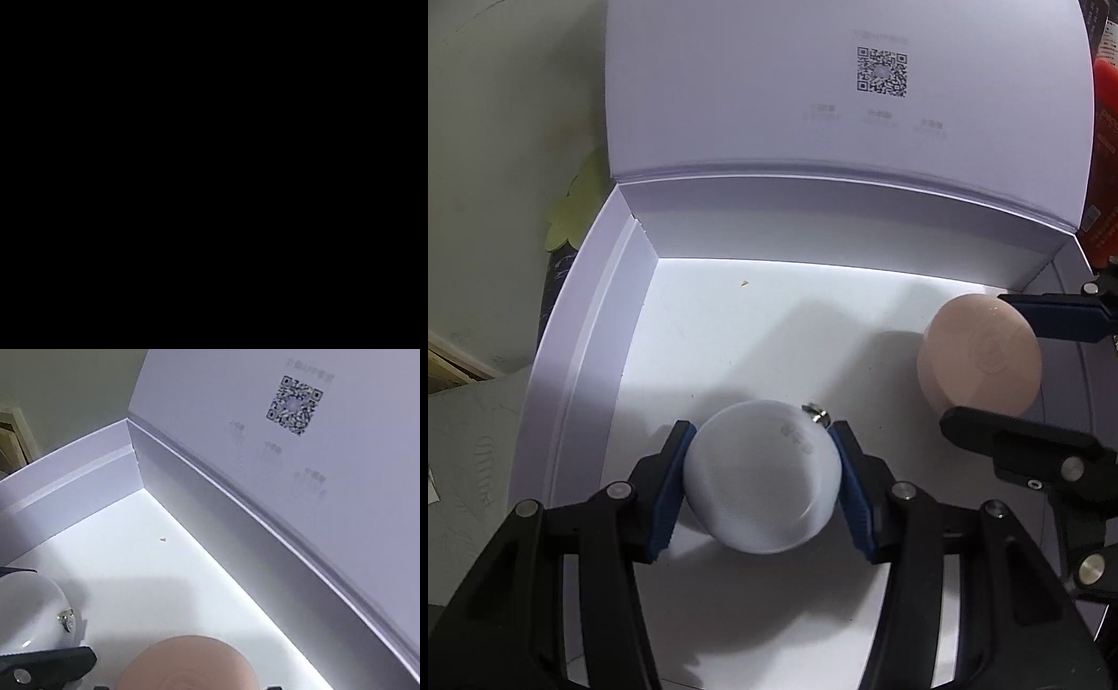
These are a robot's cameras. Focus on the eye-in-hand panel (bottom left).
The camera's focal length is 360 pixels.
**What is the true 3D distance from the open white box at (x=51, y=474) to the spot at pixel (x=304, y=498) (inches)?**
The distance is about 5.8 in.

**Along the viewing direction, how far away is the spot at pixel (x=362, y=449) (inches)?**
I'd say 4.2 in.

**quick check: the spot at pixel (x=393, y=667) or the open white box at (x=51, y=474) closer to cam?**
That's the spot at pixel (x=393, y=667).

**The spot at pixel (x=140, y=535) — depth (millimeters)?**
Maybe 214 mm.

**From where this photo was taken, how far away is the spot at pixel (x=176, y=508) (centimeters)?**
Roughly 20.8 cm from the viewpoint.

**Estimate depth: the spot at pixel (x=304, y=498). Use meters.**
Roughly 0.124 m.

